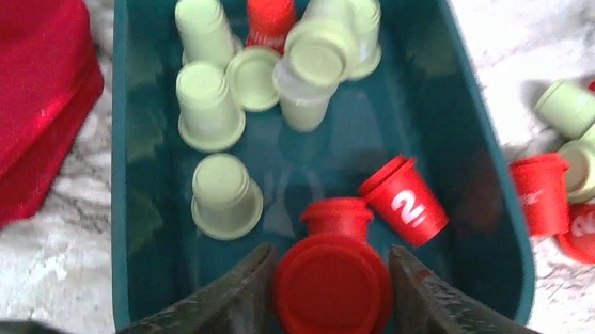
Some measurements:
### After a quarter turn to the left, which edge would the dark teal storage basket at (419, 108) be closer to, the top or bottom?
Top

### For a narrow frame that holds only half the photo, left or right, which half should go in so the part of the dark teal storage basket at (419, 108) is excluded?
Left

